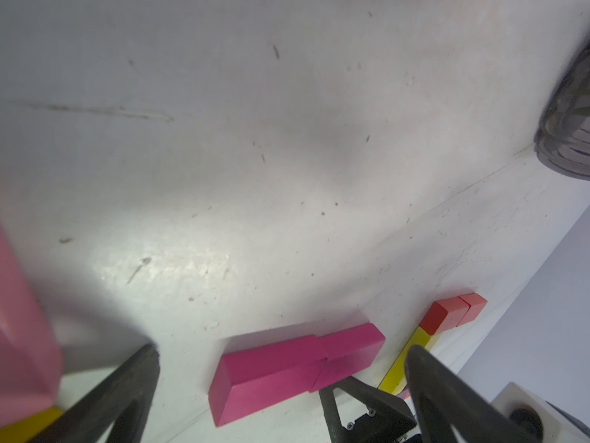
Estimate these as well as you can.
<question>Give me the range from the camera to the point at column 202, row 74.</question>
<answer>Approx. 6.0 centimetres</answer>
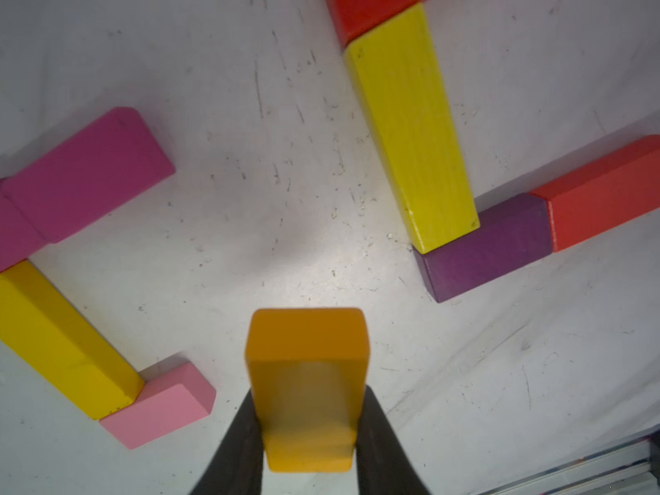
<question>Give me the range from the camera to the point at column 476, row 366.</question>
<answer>Approx. 18.4 centimetres</answer>
